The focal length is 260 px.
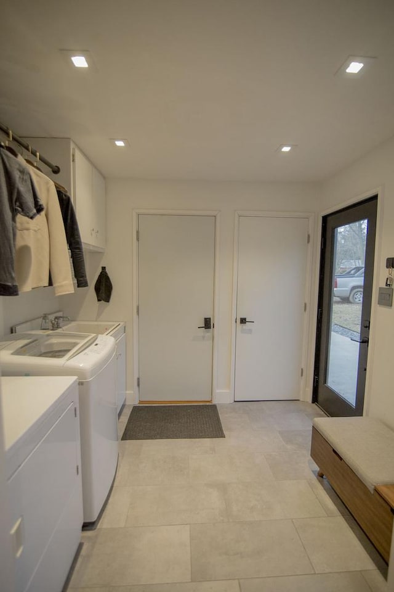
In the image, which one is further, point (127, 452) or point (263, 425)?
point (263, 425)

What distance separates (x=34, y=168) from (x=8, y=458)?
1429 millimetres

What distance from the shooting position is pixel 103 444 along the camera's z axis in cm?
164

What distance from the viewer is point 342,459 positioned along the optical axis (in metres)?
1.63

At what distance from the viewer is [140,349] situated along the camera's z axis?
2.97m

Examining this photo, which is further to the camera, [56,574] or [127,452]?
[127,452]

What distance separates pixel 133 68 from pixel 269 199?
1947 mm

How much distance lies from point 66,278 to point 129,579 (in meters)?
1.58

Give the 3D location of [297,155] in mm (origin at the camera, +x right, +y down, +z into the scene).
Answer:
(858, -1199, 2215)

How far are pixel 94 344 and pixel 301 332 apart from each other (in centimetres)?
230

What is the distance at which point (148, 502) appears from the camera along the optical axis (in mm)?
1715

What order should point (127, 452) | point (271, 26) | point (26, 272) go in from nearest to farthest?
point (271, 26)
point (26, 272)
point (127, 452)

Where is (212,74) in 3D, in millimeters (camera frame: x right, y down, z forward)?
(77, -1127, 1323)

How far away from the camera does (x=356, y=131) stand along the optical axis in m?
1.83

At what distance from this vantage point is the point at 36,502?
979 millimetres

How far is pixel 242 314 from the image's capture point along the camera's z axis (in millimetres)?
2979

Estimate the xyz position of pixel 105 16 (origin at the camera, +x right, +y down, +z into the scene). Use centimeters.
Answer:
(-36, -111, 103)

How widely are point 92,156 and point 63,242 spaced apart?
1.17 m

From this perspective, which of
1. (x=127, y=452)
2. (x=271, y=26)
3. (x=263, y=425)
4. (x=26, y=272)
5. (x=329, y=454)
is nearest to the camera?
(x=271, y=26)

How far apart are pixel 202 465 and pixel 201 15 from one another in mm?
2650

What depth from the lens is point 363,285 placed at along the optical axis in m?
2.24

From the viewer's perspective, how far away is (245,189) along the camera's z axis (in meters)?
2.86
